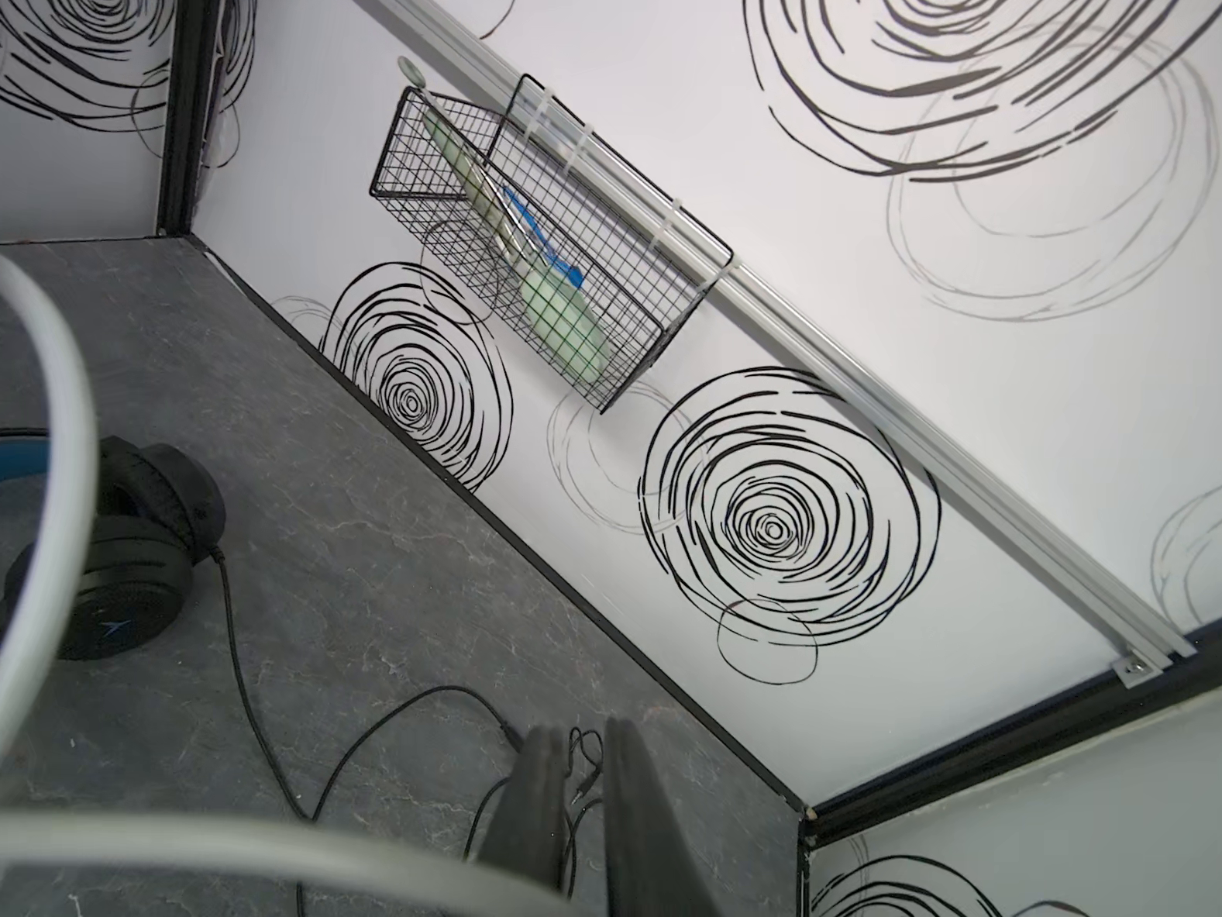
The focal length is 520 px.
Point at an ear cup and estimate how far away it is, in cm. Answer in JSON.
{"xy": [135, 576], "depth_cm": 35.7}
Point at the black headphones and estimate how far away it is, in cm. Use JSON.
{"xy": [160, 508], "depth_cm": 39.7}
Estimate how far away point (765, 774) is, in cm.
67.7
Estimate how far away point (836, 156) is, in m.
0.451
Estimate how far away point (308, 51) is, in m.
0.632
